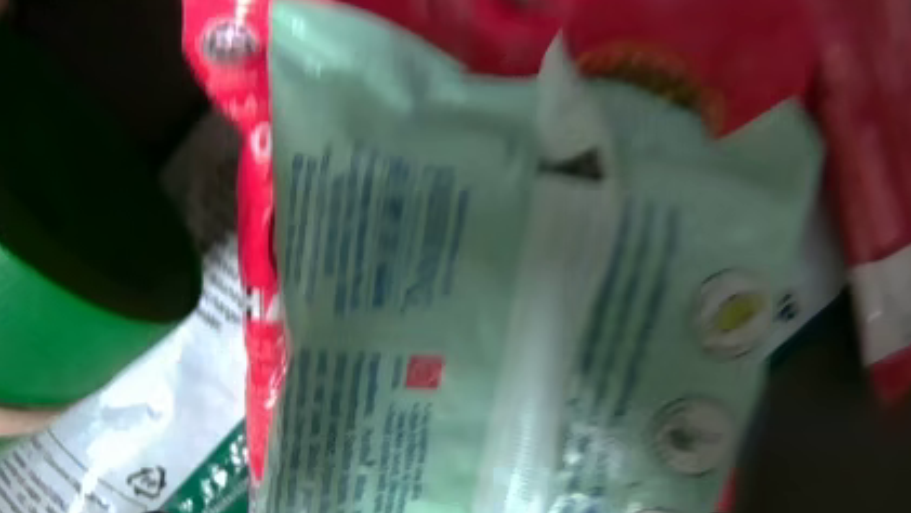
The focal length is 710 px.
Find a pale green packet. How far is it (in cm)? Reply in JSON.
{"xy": [526, 304], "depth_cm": 9.9}
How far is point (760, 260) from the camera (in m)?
0.103
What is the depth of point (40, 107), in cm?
11.8
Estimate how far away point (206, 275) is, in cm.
14.5
